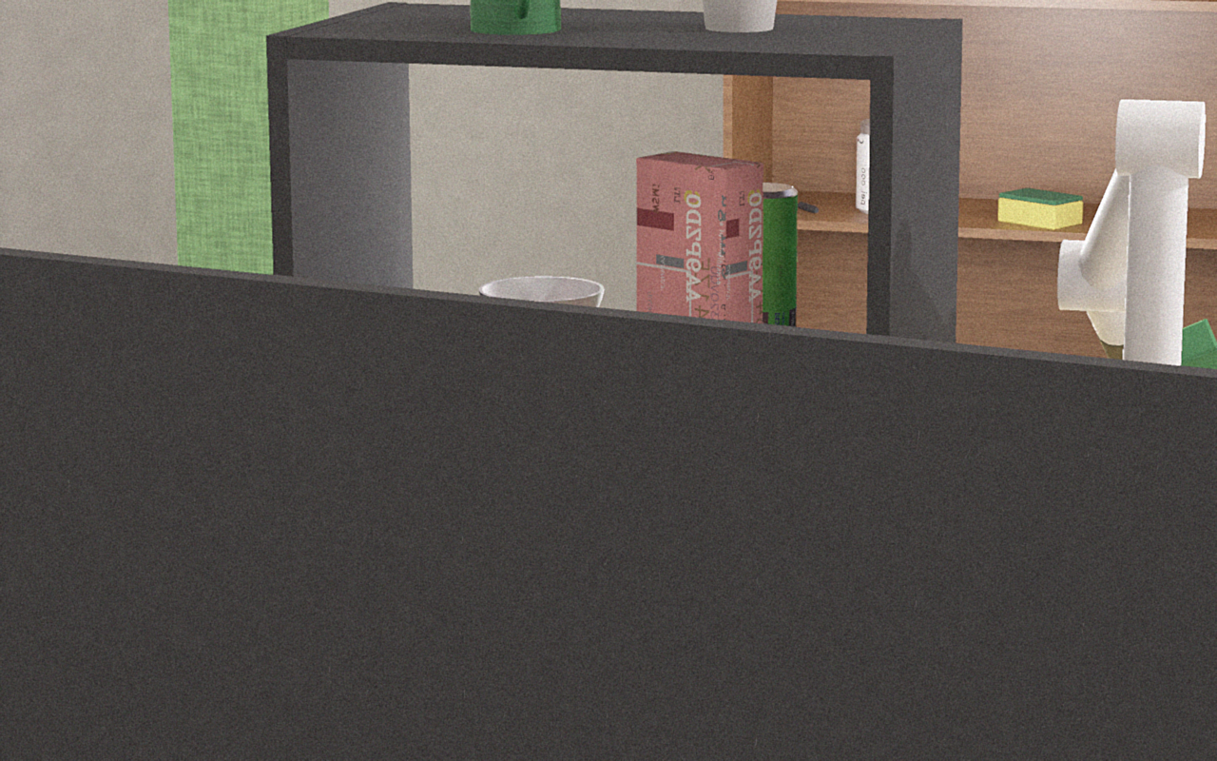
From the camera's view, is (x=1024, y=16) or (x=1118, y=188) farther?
(x=1024, y=16)

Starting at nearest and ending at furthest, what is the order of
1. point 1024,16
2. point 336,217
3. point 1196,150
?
point 1196,150
point 336,217
point 1024,16

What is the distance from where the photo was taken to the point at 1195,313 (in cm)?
383.4

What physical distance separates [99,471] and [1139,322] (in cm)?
78.8

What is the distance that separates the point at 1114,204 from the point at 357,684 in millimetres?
747

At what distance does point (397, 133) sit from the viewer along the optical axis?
259.5cm

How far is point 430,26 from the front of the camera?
7.954 feet

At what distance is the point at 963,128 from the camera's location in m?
3.87

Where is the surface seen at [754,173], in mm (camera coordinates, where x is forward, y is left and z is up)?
(2316, -112, 158)

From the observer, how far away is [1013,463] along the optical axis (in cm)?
169.6

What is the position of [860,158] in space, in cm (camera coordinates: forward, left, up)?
(376.1, -31.4, 27.6)

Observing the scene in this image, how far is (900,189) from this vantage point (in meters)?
2.27

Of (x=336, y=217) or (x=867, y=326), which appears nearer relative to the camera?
(x=867, y=326)

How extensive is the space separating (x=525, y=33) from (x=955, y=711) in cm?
81.7

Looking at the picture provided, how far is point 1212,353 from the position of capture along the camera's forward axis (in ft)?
8.32

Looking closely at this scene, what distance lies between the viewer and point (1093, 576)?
168.8cm

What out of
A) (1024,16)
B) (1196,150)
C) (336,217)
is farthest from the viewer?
(1024,16)

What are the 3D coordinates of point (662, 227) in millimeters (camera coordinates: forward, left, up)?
(2344, -42, 118)

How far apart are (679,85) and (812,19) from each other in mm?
2850

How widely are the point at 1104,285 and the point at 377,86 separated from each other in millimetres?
628

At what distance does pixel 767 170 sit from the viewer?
12.884 feet

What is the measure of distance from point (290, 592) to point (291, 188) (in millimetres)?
528

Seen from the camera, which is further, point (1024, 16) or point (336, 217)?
point (1024, 16)
